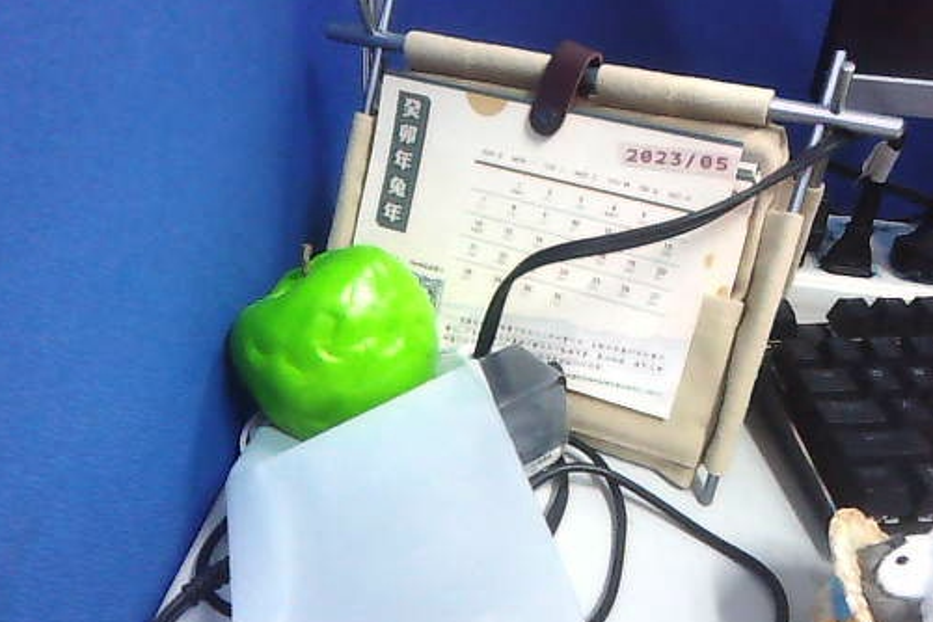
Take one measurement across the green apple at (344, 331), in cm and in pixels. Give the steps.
True size ≈ 8.0 cm
Endpoints: (240, 382), (426, 292)
Size in the image = √((426 − 240)² + (382 − 292)²) = 207 px
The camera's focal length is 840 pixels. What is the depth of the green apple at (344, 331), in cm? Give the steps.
Depth = focal length × true size ÷ size in the image = 840 × 8.0 ÷ 207 = 32.5 cm
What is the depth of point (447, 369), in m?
0.340
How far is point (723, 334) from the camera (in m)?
0.336
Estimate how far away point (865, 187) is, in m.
0.432
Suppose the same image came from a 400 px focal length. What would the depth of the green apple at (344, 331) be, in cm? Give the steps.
Depth = focal length × true size ÷ size in the image = 400 × 8.0 ÷ 207 = 15.5 cm
